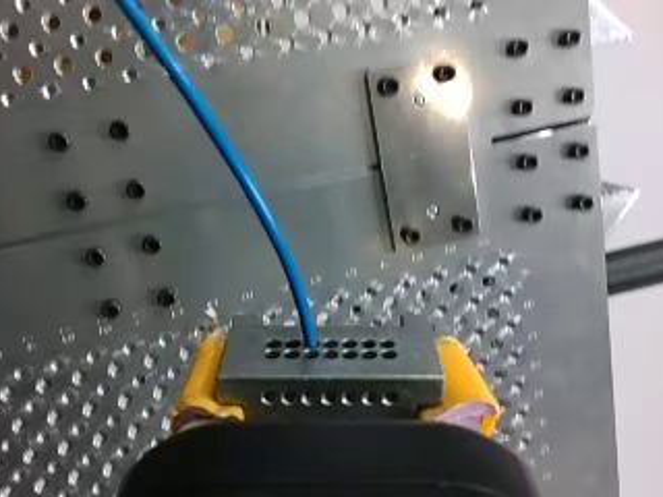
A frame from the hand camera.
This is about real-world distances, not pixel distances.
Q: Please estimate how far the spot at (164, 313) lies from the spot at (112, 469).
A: 10.3 cm.
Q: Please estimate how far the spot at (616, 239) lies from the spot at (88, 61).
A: 33.7 cm.
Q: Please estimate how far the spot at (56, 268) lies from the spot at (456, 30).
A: 24.5 cm.
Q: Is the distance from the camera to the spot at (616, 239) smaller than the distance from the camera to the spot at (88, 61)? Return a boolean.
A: False
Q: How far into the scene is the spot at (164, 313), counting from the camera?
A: 34.4 cm.
